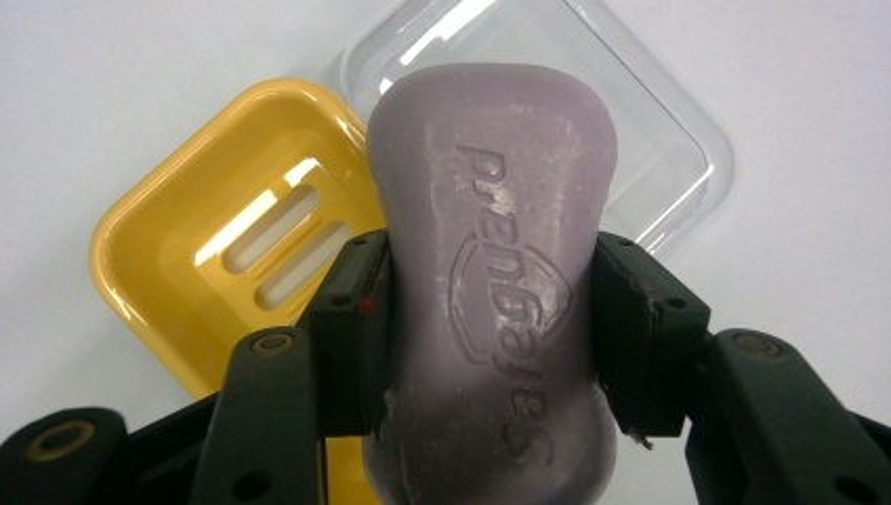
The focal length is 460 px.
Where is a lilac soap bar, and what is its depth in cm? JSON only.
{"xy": [492, 133], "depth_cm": 7.0}
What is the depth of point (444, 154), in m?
0.071
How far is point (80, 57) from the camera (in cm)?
17.2
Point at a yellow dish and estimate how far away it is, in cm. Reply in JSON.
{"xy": [221, 236], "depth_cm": 15.9}
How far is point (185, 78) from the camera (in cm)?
17.3
